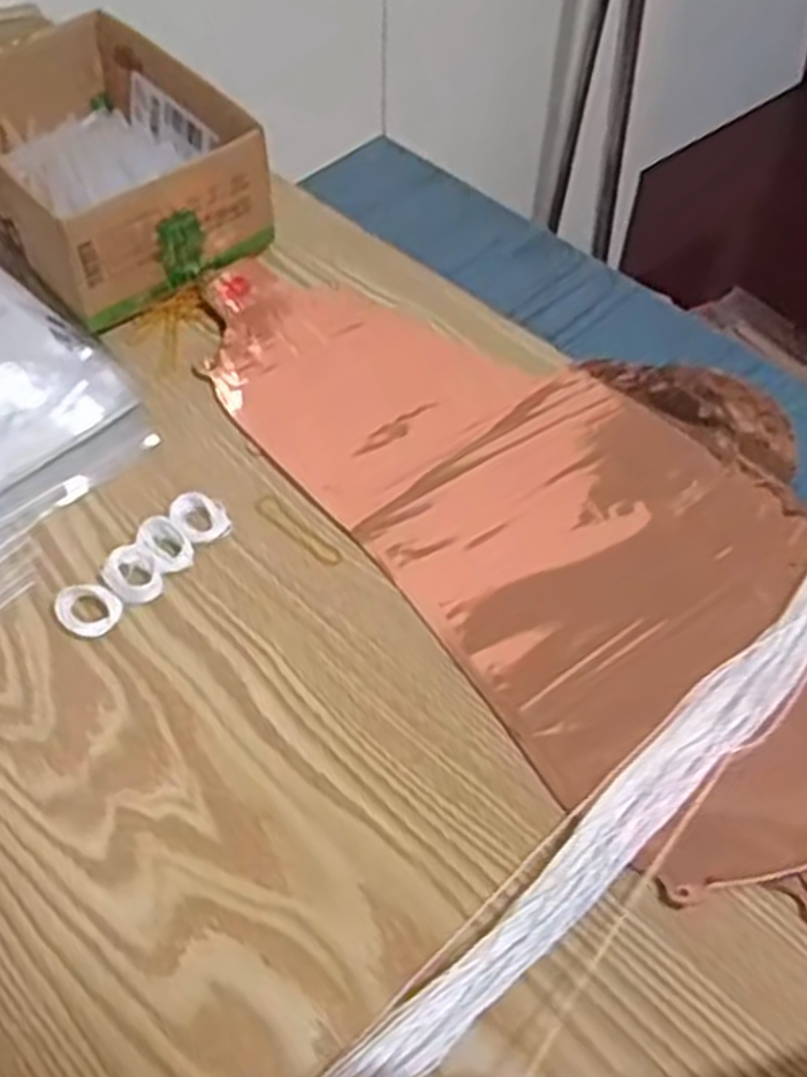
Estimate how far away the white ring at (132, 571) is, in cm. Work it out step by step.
Edge pixels: (101, 574), (162, 574)
Physical size ≈ 2.8 cm
Size in pixels = 162 − 101 = 61 px
Focal length ≈ 1020 px
Depth = focal length × physical size / size in pixels = 1020 × 2.8 / 61 = 46.8 cm
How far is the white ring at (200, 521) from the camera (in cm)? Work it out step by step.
Edge pixels: (179, 495), (219, 539)
Physical size ≈ 2.8 cm
Size in pixels = √((219 − 179)² + (539 − 495)²) = 59 px
Depth = focal length × physical size / size in pixels = 1020 × 2.8 / 59 = 48.4 cm
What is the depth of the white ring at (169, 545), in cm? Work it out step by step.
Edge pixels: (147, 518), (188, 568)
Physical size ≈ 3.0 cm
Size in pixels = √((188 − 147)² + (568 − 518)²) = 65 px
Depth = focal length × physical size / size in pixels = 1020 × 3.0 / 65 = 47.1 cm
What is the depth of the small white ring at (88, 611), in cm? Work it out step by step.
Edge pixels: (53, 609), (123, 609)
Physical size ≈ 3.1 cm
Size in pixels = 123 − 53 = 70 px
Depth = focal length × physical size / size in pixels = 1020 × 3.1 / 70 = 45.2 cm
